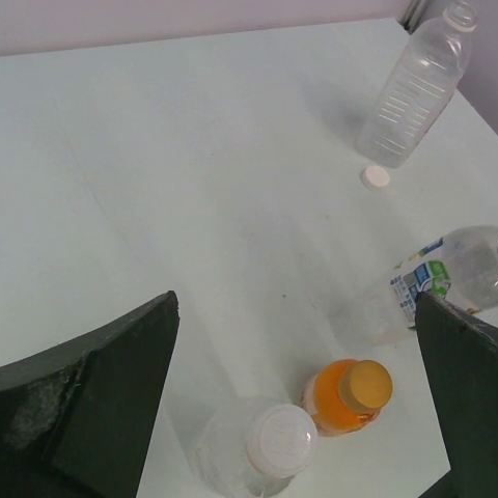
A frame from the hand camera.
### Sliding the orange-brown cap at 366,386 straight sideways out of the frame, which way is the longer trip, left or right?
left

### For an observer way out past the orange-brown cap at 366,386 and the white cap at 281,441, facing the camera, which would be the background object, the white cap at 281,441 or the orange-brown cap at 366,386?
the white cap

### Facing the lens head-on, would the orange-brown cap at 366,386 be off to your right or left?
left

